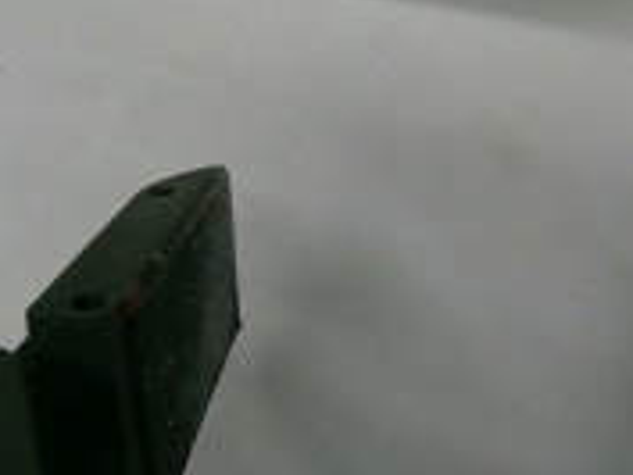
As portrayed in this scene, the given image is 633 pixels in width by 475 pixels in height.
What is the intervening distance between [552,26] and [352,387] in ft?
0.23

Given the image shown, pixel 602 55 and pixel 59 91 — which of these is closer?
pixel 602 55

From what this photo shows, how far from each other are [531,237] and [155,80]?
0.239 ft

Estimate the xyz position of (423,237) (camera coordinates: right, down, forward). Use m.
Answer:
(0.016, 0.000, 0.117)

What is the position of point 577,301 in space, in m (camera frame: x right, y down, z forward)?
(0.037, 0.009, 0.107)

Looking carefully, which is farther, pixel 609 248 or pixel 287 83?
pixel 287 83

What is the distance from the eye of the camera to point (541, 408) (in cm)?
10.2

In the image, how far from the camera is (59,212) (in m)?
0.13

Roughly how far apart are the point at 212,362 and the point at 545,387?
0.04 m

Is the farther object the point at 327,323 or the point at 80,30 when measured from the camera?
the point at 80,30

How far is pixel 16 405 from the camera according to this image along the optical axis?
0.06 m

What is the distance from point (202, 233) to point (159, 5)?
0.262 feet

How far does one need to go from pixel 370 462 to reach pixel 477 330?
0.02 metres

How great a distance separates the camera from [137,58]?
0.478 ft

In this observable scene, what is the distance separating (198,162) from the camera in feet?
0.43

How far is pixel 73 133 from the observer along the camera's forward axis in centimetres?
14.0

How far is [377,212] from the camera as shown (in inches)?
4.74

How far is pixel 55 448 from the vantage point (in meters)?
0.07

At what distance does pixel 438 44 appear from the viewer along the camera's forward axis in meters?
0.13

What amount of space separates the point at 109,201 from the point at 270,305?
35 millimetres

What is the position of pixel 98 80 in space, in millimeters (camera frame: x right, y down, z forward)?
(-39, -29, 145)
